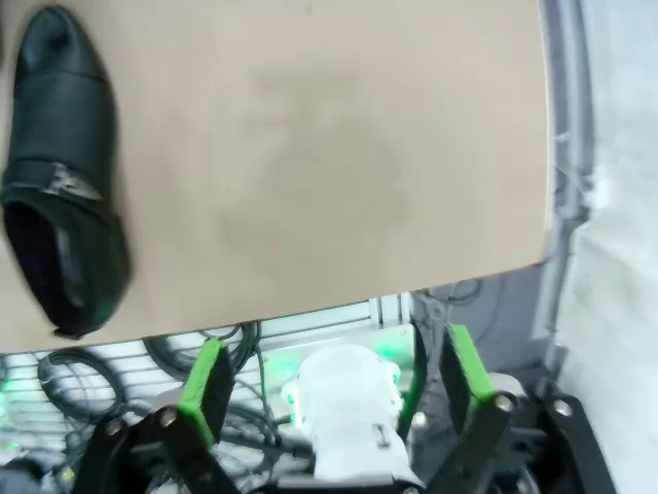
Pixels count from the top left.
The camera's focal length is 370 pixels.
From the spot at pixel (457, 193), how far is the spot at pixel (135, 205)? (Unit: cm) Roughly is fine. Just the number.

29

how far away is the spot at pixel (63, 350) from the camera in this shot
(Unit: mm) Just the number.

491

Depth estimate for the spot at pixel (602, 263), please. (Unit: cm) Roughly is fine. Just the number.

119

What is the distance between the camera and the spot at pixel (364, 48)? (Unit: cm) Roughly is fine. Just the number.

27

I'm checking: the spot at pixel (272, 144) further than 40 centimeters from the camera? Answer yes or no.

no

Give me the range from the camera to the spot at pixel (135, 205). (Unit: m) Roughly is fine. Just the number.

0.29

